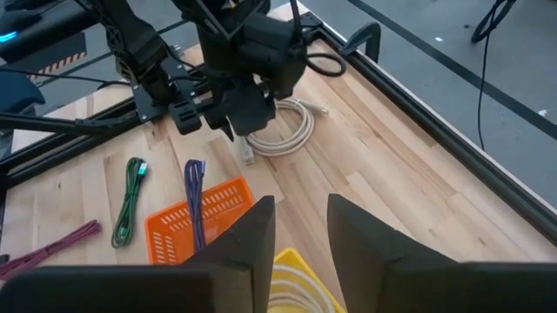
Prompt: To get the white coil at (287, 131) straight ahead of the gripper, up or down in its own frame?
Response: It's down.

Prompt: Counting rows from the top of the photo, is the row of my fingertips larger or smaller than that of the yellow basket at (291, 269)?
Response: The row number is smaller for the fingertips.

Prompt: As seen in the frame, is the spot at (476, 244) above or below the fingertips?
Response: In the frame, the spot at (476, 244) is below the fingertips.

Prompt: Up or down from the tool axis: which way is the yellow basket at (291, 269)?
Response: Shift down.

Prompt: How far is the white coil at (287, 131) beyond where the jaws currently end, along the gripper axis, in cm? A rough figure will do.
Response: About 40 centimeters along the axis.

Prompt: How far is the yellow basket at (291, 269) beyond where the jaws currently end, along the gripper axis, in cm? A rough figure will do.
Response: About 16 centimeters along the axis.

